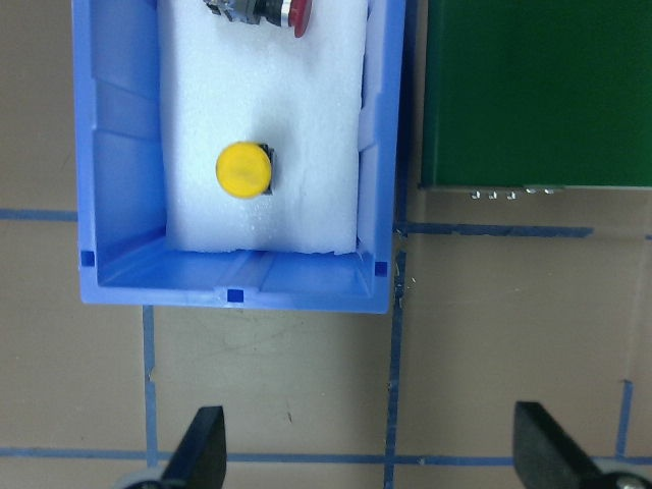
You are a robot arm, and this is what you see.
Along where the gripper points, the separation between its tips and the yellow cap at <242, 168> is 7.0 inches.
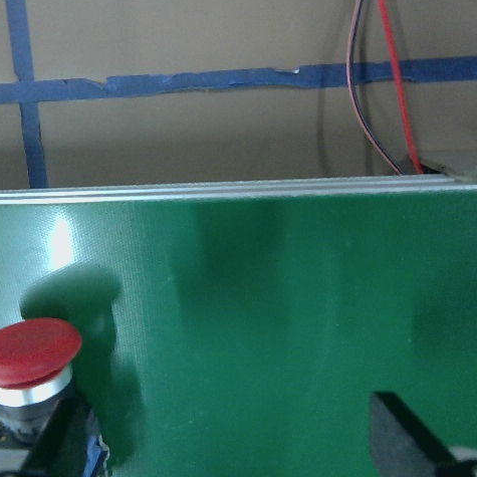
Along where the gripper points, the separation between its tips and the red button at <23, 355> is 0.3 inches.
